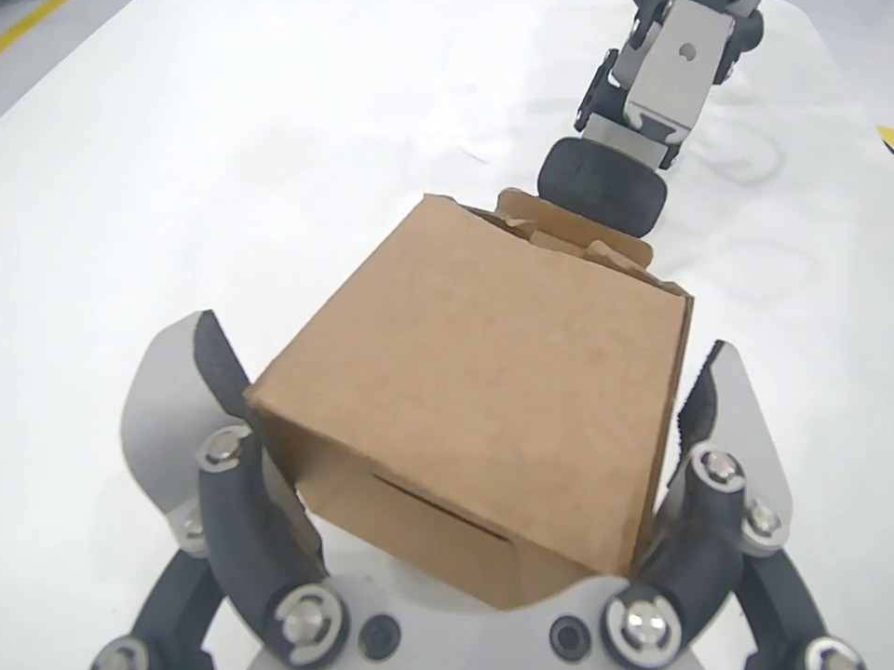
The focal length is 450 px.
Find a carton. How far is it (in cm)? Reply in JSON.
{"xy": [508, 289], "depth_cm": 11.2}
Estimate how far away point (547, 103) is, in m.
0.295
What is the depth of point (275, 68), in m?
0.292
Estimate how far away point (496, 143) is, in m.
0.269
